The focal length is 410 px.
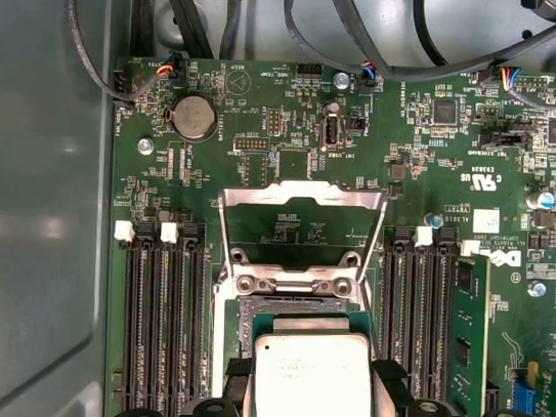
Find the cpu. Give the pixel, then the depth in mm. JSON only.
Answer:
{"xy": [308, 387], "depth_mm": 134}

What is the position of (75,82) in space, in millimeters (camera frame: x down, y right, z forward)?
(-51, -83, 164)

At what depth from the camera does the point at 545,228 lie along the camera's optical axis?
19.8 cm

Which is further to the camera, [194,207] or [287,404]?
[194,207]

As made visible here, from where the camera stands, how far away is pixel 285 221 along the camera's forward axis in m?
0.198

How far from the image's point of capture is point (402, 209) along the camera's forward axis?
198mm

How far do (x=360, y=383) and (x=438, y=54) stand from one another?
0.158 meters

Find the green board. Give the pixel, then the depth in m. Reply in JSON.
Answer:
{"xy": [262, 135], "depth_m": 0.198}

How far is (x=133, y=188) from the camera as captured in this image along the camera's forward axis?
19.8 cm

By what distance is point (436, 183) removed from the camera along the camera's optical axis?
198mm

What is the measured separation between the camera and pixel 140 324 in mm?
197

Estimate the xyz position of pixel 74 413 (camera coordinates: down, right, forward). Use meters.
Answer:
(0.090, -0.089, 0.177)

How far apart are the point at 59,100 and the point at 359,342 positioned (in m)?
0.142

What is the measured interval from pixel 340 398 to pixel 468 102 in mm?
151

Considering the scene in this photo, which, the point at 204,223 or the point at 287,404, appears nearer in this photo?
the point at 287,404

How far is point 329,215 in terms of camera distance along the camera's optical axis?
0.197 m

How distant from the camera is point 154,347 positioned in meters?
0.196

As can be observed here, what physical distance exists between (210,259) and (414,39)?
0.155 m

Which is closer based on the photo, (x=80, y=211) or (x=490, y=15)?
(x=80, y=211)
